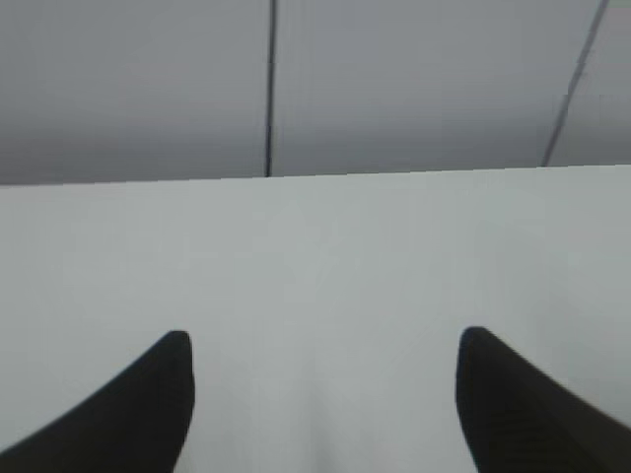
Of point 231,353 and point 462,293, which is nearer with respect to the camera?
point 231,353

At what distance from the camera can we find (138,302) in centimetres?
32.5

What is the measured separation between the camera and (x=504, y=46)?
1.774 feet

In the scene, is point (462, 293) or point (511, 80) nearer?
point (462, 293)

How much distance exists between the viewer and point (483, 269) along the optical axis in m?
0.385

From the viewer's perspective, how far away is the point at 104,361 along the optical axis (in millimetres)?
282

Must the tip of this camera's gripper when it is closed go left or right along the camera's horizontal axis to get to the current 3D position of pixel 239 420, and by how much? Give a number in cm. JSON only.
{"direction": "left", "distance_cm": 4.3}

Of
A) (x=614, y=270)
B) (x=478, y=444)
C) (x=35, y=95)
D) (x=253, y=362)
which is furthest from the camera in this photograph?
(x=35, y=95)

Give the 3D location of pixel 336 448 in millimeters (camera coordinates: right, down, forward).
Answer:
(11, 116, 247)

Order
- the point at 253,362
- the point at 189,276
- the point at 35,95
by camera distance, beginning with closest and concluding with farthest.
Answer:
the point at 253,362
the point at 189,276
the point at 35,95

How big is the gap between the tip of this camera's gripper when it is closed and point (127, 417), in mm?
51

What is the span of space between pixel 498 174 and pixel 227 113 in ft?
1.004

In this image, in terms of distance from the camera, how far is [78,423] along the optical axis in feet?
0.259

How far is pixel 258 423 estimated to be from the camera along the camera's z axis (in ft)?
0.839

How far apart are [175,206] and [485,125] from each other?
38.5 cm

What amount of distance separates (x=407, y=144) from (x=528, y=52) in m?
0.164

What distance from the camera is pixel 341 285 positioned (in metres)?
0.354

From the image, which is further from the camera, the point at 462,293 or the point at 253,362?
the point at 462,293

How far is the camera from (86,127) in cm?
53.7

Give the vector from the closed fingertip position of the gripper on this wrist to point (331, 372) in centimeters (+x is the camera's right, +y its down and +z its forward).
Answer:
(0.7, 5.5, 16.7)

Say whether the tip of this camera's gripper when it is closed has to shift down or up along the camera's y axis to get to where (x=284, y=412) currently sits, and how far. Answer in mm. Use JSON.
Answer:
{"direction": "down", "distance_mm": 68}

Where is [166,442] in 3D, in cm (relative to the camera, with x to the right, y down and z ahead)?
(-3.1, 4.6, 10.0)

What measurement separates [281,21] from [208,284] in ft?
0.978

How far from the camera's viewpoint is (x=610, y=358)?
31.5 centimetres

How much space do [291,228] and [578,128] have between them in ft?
1.375

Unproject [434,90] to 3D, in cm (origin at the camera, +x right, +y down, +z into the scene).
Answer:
(13.8, -15.1, 56.4)

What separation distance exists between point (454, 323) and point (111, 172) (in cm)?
42.7
